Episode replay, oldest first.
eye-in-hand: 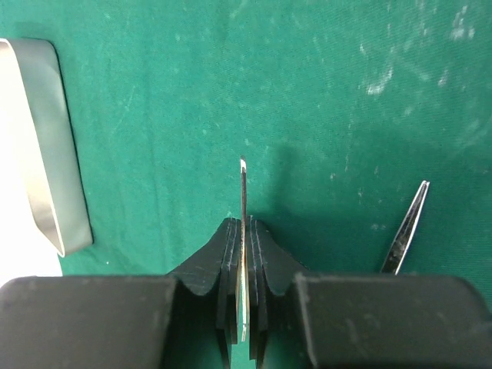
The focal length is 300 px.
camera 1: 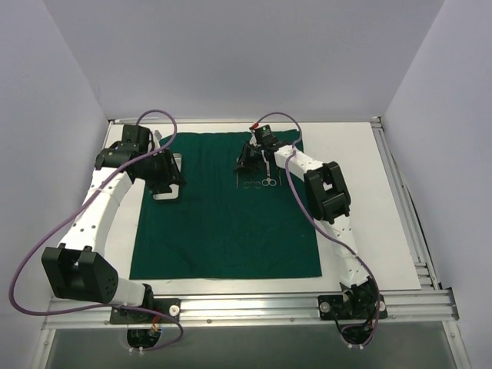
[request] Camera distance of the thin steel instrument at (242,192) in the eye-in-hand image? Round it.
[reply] 6in
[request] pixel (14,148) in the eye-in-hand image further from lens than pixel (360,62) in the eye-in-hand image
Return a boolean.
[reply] true
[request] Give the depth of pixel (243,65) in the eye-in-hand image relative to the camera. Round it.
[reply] 5in
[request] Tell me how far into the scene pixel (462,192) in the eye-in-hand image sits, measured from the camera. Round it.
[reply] 4in
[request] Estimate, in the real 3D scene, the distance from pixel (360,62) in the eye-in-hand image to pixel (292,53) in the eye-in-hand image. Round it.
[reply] 1in
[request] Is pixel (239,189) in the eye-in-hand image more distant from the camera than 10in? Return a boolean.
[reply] false
